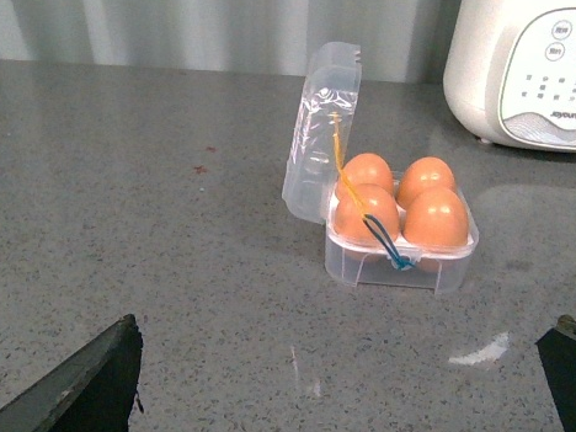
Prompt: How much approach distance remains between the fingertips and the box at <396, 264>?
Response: Looks like 6.9 in.

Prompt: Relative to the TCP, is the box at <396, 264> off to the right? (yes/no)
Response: Yes

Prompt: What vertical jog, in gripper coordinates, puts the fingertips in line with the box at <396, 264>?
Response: It's 4.0 in down.

